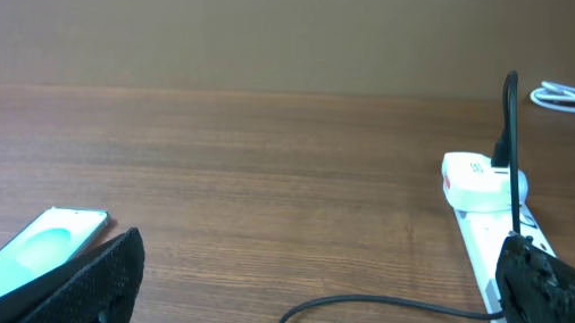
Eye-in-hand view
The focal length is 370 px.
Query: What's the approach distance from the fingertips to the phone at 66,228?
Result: 0.191 m ahead.
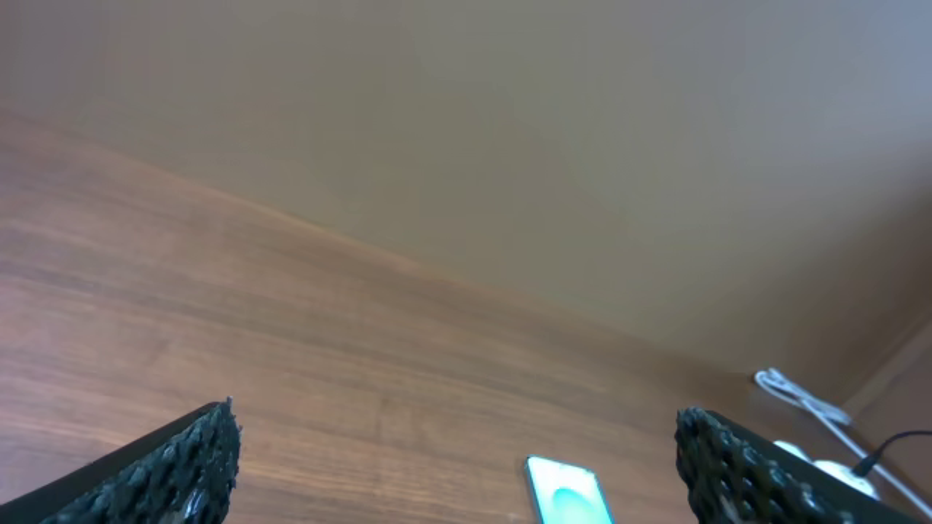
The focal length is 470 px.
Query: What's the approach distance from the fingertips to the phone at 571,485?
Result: 0.199 m ahead.
